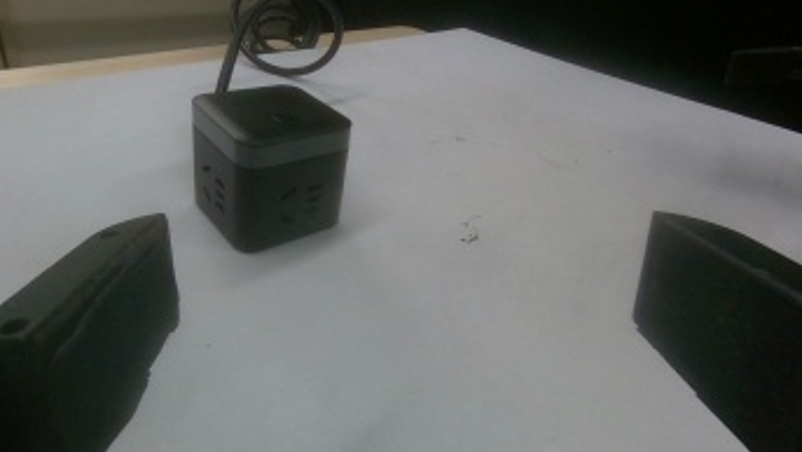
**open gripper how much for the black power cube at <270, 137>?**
7.2 cm.

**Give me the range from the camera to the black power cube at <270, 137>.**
21.3 cm.

